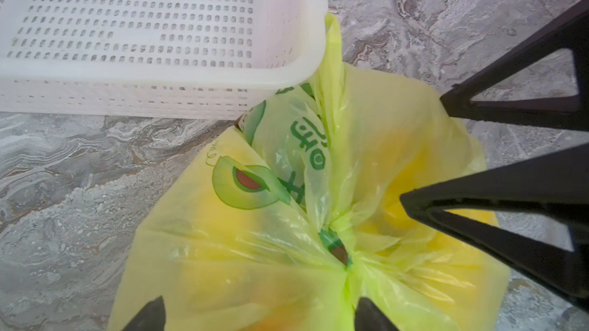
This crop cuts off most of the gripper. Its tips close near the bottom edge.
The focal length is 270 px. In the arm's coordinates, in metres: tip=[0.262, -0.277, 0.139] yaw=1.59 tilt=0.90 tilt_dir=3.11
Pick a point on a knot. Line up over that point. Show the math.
Knot: at (340, 255)
Where the gripper would land: (253, 311)
Error right in the picture ~ 0.046 m
Error up in the picture ~ 0.022 m
Picture right, in the arm's axes = (cos(yaw), sin(yaw)) = (cos(1.59), sin(1.59)) = (-0.019, 1.000)
Picture up, in the arm's axes = (-sin(yaw), cos(yaw)) = (-1.000, -0.019)
Move = error right * picture right + error up * picture up = 0.046 * (-0.019, 1.000) + 0.022 * (-1.000, -0.019) = (-0.023, 0.046) m
New position = tip + move = (0.262, -0.277) + (-0.023, 0.046) = (0.239, -0.231) m
Distance to move = sqrt((-0.023)**2 + 0.046**2) = 0.051 m
Lined up before moving (within 0.02 m)? 0.051 >= 0.02, so no
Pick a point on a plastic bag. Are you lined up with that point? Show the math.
Plastic bag: at (232, 255)
Where the gripper would land: (253, 311)
Error right in the picture ~ -0.011 m
Error up in the picture ~ 0.021 m
Picture right, in the arm's axes = (cos(yaw), sin(yaw)) = (cos(1.59), sin(1.59)) = (-0.019, 1.000)
Picture up, in the arm's axes = (-sin(yaw), cos(yaw)) = (-1.000, -0.019)
Move = error right * picture right + error up * picture up = -0.011 * (-0.019, 1.000) + 0.021 * (-1.000, -0.019) = (-0.021, -0.011) m
New position = tip + move = (0.262, -0.277) + (-0.021, -0.011) = (0.241, -0.288) m
Distance to move = sqrt((-0.021)**2 + (-0.011)**2) = 0.024 m
Lined up (within 0.02 m)? 0.024 >= 0.02, so no
